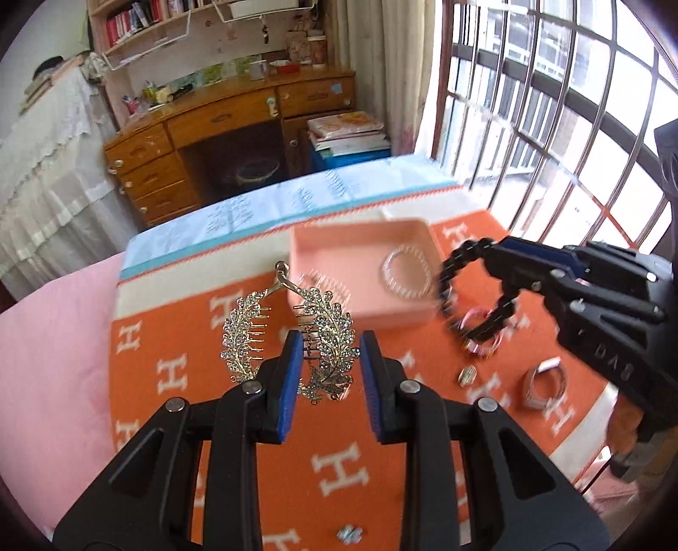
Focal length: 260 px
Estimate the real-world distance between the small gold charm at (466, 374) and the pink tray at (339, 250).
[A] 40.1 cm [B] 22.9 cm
B
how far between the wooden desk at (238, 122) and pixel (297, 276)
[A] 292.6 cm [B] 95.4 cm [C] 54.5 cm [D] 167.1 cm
B
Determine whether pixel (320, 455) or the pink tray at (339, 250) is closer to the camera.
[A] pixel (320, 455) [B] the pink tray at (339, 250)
A
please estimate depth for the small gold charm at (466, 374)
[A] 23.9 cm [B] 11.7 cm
A
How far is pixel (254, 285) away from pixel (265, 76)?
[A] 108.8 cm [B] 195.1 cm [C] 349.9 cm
A
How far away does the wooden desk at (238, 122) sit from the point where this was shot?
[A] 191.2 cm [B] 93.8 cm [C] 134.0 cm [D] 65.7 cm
B
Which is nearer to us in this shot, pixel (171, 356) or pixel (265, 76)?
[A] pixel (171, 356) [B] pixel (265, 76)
A
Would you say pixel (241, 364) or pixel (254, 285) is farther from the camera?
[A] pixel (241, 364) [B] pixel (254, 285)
B
